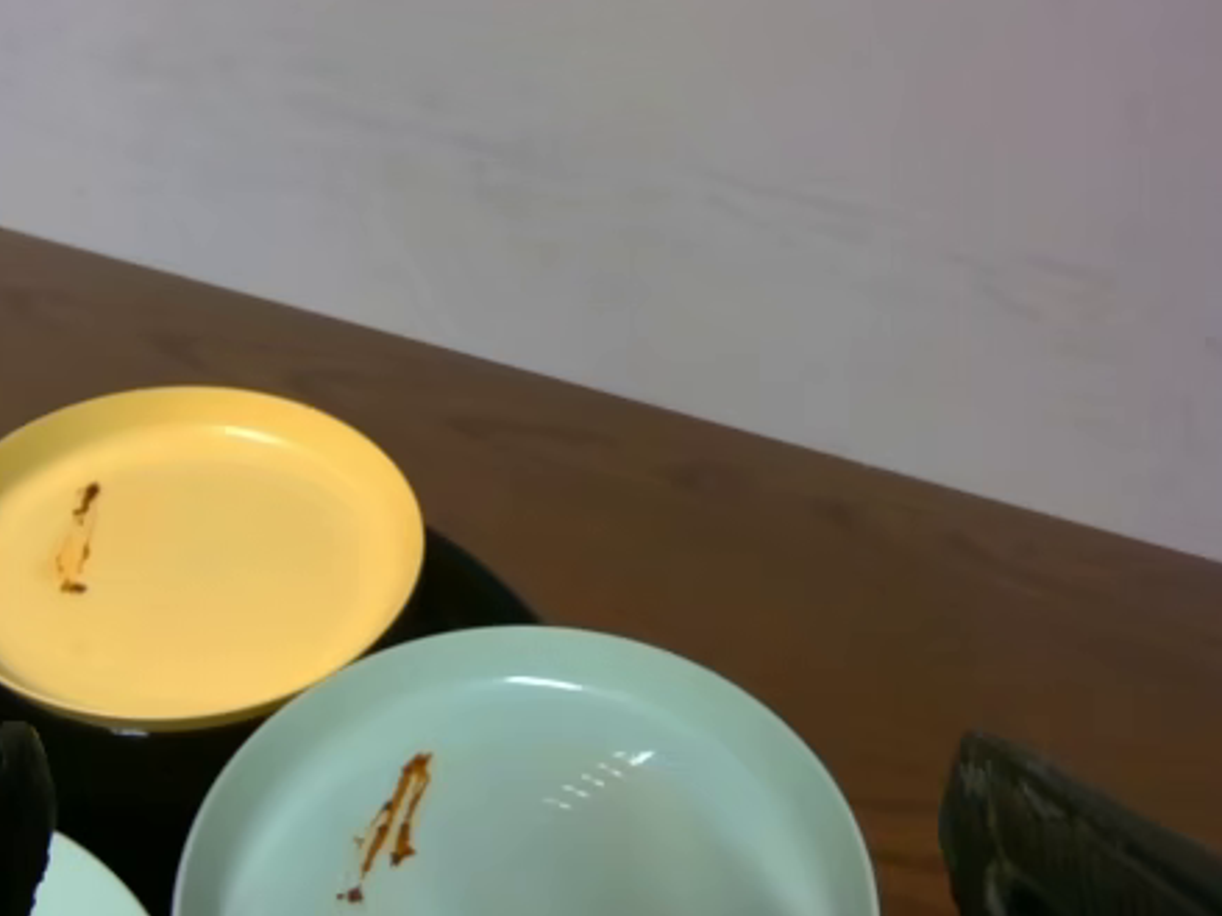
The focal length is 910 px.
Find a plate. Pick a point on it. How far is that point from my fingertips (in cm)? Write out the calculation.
Where the fingertips would meet: at (482, 809), depth ≈ 9.5 cm
Plate: at (527, 806), depth ≈ 28.5 cm
Forward = object depth - fingertip depth = 28.5 - 9.5 = 19.0 cm
Right of the fingertips ≈ 1.4 cm
Down from the fingertips ≈ 6.9 cm
Total distance = √(forward² + right² + down²) = √(19.0² + 1.4² + 6.9²) = 20.3 cm
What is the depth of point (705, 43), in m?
0.502
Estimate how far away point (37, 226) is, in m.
0.685
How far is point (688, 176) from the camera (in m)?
0.538
